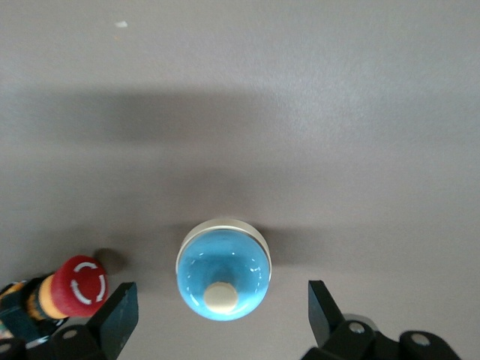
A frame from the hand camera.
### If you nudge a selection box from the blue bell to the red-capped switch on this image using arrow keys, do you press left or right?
Left.

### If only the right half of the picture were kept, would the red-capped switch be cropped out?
Yes.

